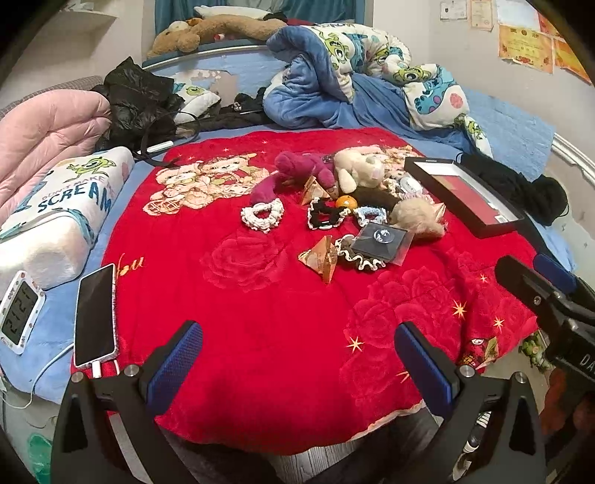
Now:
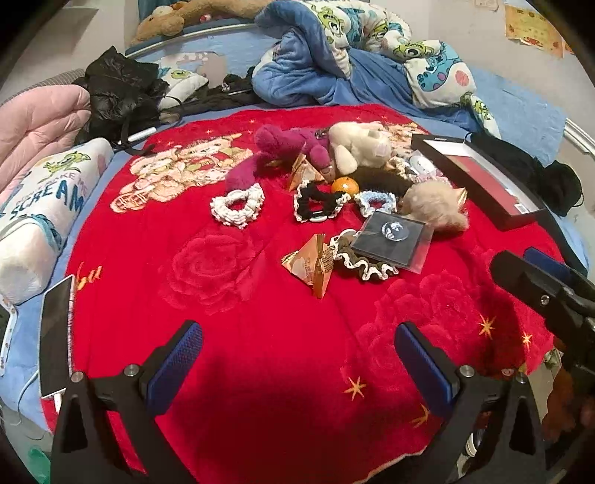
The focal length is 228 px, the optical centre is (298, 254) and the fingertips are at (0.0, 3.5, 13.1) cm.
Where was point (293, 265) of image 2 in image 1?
[307, 259]
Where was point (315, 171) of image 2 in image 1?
[323, 190]
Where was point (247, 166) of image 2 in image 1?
[268, 184]
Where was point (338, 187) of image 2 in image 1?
[341, 203]
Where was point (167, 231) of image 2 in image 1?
[203, 232]
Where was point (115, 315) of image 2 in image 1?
[162, 294]
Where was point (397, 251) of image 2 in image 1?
[385, 250]
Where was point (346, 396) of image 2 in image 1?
[347, 350]
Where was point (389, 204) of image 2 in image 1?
[380, 217]
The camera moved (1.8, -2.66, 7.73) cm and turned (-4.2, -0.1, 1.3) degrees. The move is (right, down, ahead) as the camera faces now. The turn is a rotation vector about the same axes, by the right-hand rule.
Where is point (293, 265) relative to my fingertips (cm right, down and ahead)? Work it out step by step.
In image 1: (307, 259)
Lens distortion: small
With the camera's turn undone = (307, 259) rotated by (4.2, 0.1, -1.3) degrees = (307, 242)
Disparity in y = 242 − 265 = -23 px
Pixels from centre = 242 − 254 = -12 px
Depth = (focal length × move down − pixels from centre × move ahead) / disparity = (228 × (-2.66) − (-12) × 7.73) / (-23) = (-606.48 − (-92.76)) / (-23) = -513.72 / (-23) = 22.3 cm
Right of the camera = (x − centre x) × depth / focal length = (293 − 298) × 22.3 / 228 = -0.5 cm
Down from the camera = (y − centre y) × depth / focal length = (265 − 254) × 22.3 / 228 = 1.1 cm
Offset = (right, down, depth) − fingertips = (-0.5, 1.1, 22.3) − (0.0, 3.5, 13.1) = (-0.5, -2.4, 9.2) cm
Between the fingers? no
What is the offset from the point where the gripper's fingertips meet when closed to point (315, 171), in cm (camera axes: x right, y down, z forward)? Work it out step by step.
In image 1: (323, 190)
Lens distortion: small
With the camera's turn undone = (323, 190) rotated by (4.2, 0.1, -1.3) degrees = (322, 171)
Disparity in x = 322 − 315 = 7 px, too small to triangulate
Estimated depth ≈ 32.3 cm
Right of the camera ≈ 2.6 cm
Down from the camera ≈ -12.3 cm
Offset = (right, down, depth) − fingertips = (2.6, -12.3, 32.3) − (0.0, 3.5, 13.1) = (2.6, -15.8, 19.2) cm
Between the fingers? no
